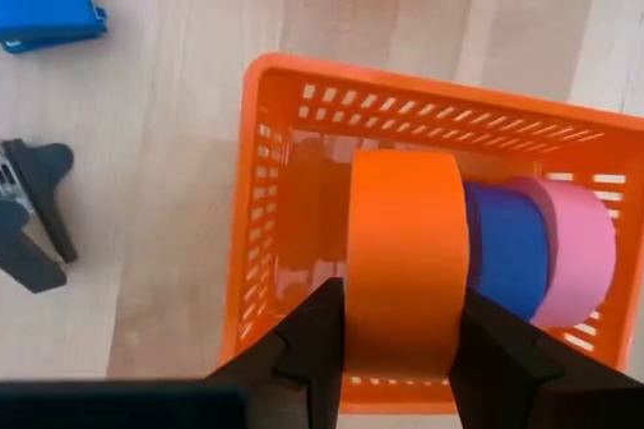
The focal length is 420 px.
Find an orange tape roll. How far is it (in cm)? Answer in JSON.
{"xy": [406, 259], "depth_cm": 8.3}
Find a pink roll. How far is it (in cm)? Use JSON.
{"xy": [577, 248], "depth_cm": 14.2}
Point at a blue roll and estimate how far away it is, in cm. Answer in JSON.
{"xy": [503, 259], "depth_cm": 13.7}
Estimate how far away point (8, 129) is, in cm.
15.8
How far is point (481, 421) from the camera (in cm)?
7.8
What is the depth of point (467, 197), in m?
0.146
